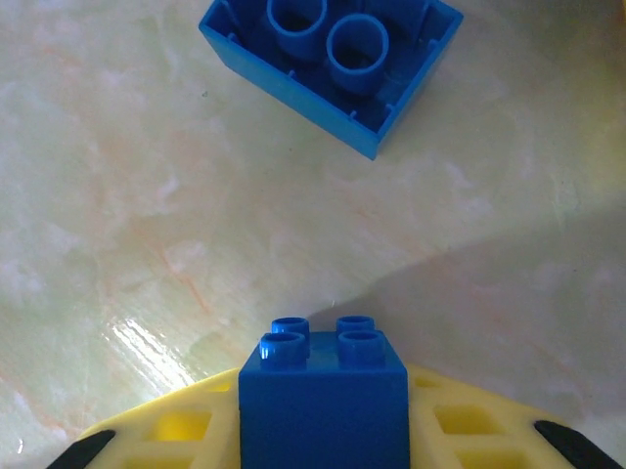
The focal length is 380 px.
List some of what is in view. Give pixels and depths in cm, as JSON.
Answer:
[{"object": "upturned blue brick", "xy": [333, 59], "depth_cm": 8.0}, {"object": "held blue brick", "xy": [324, 391], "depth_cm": 6.8}]

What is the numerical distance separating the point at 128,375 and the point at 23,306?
0.038 m

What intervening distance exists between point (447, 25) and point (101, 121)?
0.314 feet

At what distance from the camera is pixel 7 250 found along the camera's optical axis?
0.113 meters

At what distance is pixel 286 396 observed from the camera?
0.225 ft

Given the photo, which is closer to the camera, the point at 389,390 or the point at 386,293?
the point at 389,390

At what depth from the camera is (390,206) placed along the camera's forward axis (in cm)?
10.1

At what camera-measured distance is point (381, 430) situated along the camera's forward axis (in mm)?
68

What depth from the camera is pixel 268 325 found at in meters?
0.104

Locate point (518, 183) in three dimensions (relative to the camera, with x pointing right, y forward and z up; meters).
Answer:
(0.052, 0.097, 0.013)

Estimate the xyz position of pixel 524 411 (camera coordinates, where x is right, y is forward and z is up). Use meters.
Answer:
(0.037, 0.067, -0.031)

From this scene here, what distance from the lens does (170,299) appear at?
0.107m

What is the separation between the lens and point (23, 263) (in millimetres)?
112

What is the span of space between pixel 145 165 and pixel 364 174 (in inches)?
2.45

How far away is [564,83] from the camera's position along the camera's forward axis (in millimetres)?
96

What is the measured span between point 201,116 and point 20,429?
10.6 centimetres

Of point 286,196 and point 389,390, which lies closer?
point 389,390
